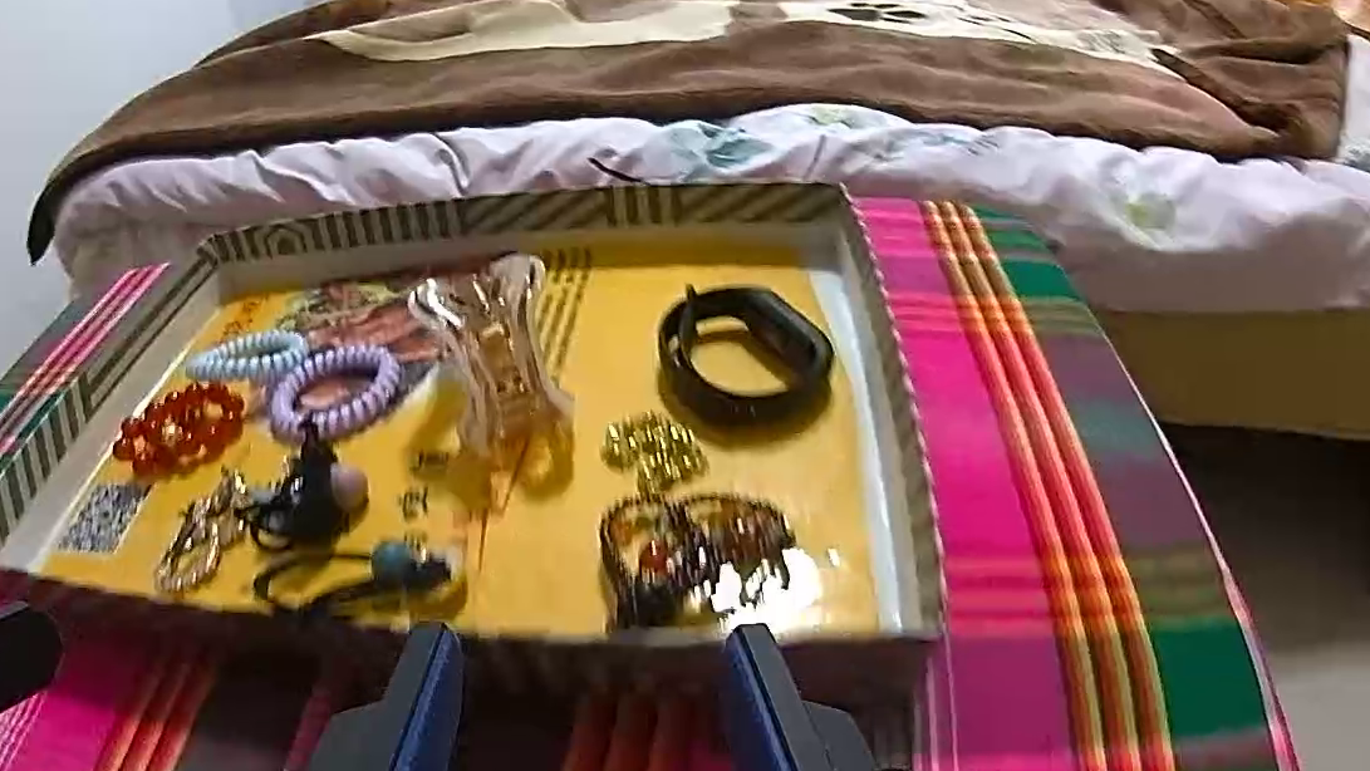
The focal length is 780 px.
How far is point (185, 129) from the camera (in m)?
0.717
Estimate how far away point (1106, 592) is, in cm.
18.6
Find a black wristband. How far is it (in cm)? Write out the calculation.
Position in the image: (767, 319)
Opposite edges: (661, 356), (831, 356)
Span in pixels = 831 - 661 = 170 px
Physical span ≈ 5.9 cm
Distance = focal length · physical span / span in pixels = 780 · 5.9 / 170 = 27.1 cm
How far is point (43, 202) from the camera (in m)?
0.768
